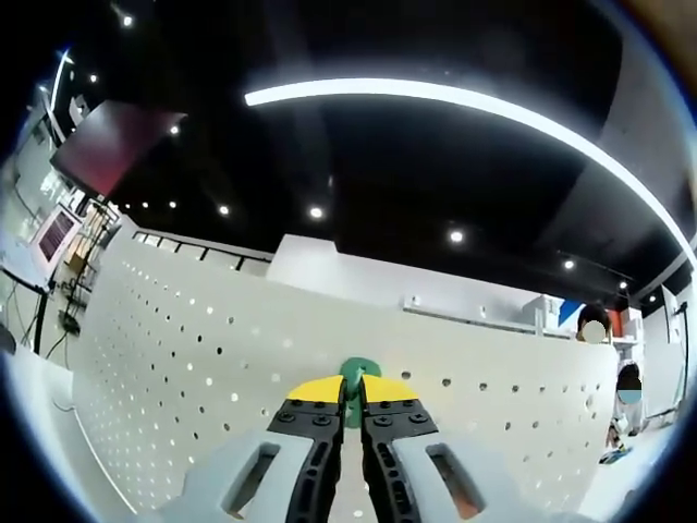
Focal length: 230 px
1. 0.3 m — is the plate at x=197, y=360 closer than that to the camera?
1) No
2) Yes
2) Yes
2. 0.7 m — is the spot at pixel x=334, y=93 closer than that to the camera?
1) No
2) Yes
1) No
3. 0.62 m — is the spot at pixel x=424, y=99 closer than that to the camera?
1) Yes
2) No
2) No
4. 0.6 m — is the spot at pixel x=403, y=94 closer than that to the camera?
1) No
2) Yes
1) No
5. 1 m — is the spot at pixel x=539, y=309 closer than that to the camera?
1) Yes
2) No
2) No
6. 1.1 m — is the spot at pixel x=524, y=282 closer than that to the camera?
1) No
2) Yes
1) No
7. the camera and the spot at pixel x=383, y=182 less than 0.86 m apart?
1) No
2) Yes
1) No
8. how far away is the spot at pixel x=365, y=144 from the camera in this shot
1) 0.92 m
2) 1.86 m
2) 1.86 m
